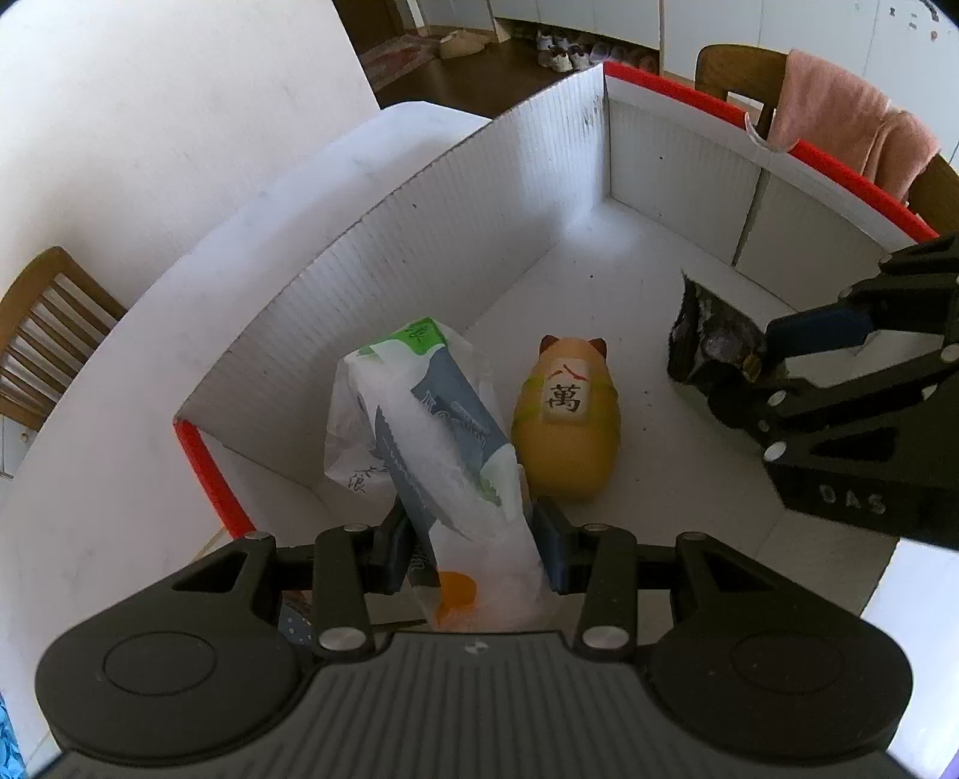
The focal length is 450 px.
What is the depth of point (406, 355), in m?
0.143
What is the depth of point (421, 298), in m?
0.212
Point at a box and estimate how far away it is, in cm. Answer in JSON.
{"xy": [420, 198], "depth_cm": 17.4}
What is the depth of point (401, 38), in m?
2.102
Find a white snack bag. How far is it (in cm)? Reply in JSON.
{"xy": [420, 444], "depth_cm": 12.7}
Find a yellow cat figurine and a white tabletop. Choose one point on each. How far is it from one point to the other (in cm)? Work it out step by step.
Yellow cat figurine: pixel (567, 420), depth: about 17.2 cm
White tabletop: pixel (108, 456), depth: about 28.8 cm
Offset across the image: about 35.3 cm
Depth offset = 28.8 - 17.2 = 11.6 cm
Total distance = sqrt(offset across the image^2 + depth offset^2) = sqrt(35.3^2 + 11.6^2) = 37.2 cm
